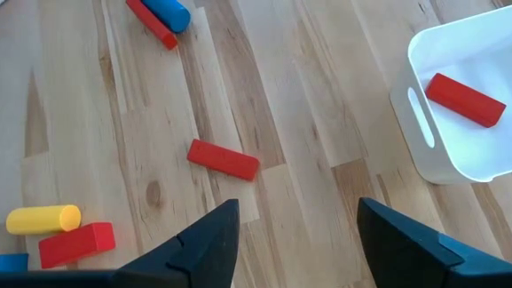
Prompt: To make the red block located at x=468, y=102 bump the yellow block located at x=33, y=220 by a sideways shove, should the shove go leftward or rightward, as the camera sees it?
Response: Leftward

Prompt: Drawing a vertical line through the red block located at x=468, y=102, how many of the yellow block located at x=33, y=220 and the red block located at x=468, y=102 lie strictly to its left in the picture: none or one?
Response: One

